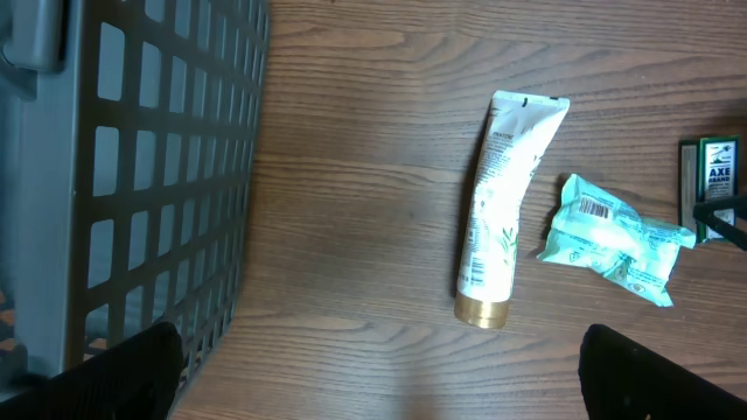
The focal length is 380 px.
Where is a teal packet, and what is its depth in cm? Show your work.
Pixel: (615, 243)
Edge pixels: (605, 278), (632, 209)
Span in the image = sqrt((632 - 605)^2 + (278 - 209)^2) = 74 px
Physical span: about 6.5 cm
Distance from the camera = focal length * physical span / span in the image = 380 * 6.5 / 74 = 33.4 cm
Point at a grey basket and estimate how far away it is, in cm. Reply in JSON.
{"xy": [133, 127], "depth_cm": 15.4}
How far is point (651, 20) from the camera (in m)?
0.335
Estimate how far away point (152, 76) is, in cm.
16.2
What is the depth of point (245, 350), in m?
0.404
